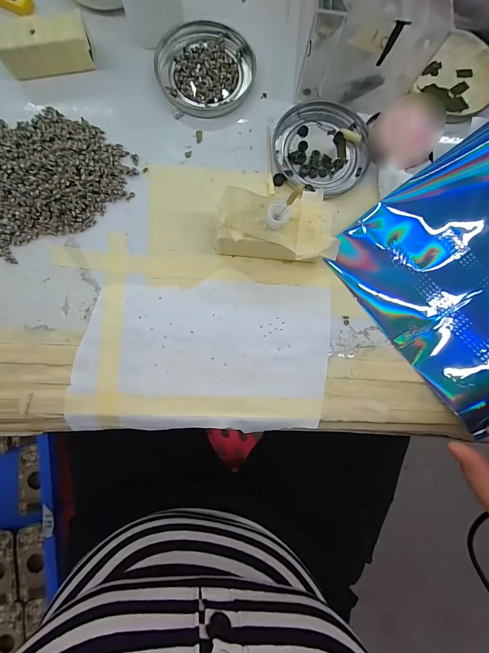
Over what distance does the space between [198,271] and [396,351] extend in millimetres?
165

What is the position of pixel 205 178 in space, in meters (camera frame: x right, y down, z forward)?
(-0.031, -0.118, 0.249)

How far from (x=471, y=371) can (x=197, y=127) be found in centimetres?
28.4

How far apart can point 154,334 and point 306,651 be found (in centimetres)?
21.3

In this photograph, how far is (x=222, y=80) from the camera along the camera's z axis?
0.842 ft

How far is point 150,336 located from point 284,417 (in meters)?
0.116

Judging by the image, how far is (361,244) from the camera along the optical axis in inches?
9.62

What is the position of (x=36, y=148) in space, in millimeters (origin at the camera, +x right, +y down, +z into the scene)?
(-159, -136, 238)

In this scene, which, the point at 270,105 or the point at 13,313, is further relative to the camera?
the point at 270,105

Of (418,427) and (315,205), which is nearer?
(315,205)

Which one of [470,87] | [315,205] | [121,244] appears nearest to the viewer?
[315,205]

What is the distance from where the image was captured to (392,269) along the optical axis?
244 millimetres

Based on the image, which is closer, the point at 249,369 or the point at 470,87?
the point at 249,369

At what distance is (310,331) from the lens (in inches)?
9.47

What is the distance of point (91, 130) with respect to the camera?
245 millimetres

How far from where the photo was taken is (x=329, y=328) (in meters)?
0.242

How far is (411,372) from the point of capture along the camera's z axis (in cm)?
24.0

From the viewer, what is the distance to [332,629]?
195 mm

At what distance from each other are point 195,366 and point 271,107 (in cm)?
22.2

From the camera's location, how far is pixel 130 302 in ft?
0.770

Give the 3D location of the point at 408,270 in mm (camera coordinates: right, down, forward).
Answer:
(127, -43, 242)

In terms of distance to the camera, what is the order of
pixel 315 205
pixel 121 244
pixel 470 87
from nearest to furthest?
pixel 315 205
pixel 121 244
pixel 470 87

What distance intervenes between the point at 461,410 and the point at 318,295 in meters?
0.134
